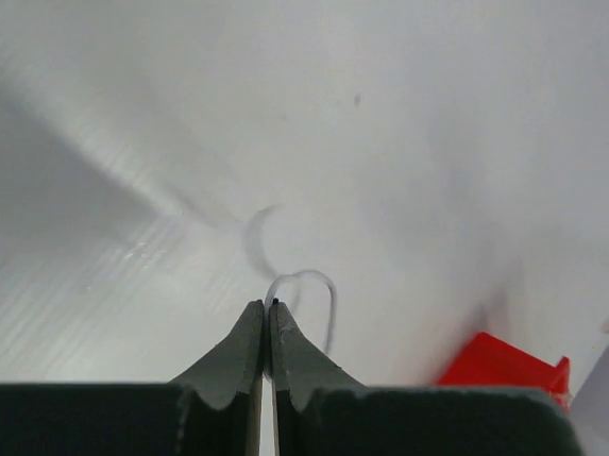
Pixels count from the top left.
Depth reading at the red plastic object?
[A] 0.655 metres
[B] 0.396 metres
[B] 0.396 metres
